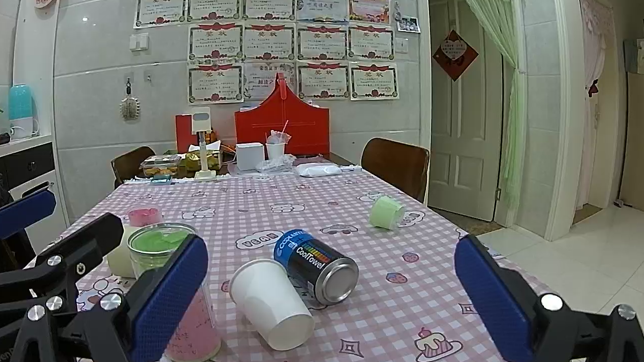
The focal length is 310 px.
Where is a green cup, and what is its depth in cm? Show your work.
Location: (386, 212)
Opposite edges: (380, 228), (392, 198)
Apparent size = √((392 − 380)² + (228 − 198)²) = 32 px
Real size ≈ 6.0 cm
Depth = focal length × real size ÷ apparent size = 310 × 6.0 ÷ 32 = 58.1 cm
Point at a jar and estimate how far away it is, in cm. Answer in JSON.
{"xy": [199, 329], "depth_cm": 23.2}
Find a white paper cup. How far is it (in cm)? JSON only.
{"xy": [273, 304], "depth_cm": 27.0}
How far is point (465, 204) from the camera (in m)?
2.393
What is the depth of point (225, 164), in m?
1.164
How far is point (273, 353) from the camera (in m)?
0.260
